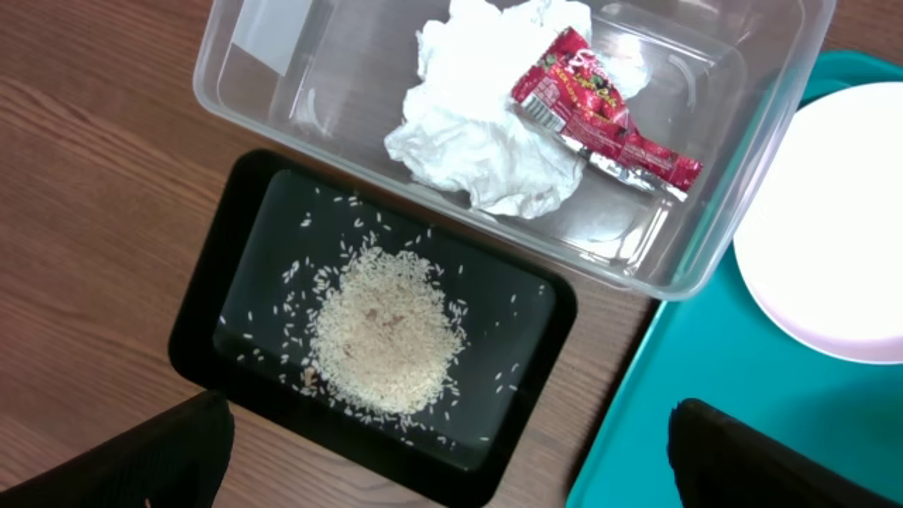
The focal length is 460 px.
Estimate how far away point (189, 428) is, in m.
0.080
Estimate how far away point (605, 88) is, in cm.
31.2
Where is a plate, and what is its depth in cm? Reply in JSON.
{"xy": [820, 233], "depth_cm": 32.4}
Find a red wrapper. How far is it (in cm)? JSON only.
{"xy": [566, 92], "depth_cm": 31.3}
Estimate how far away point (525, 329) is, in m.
0.356
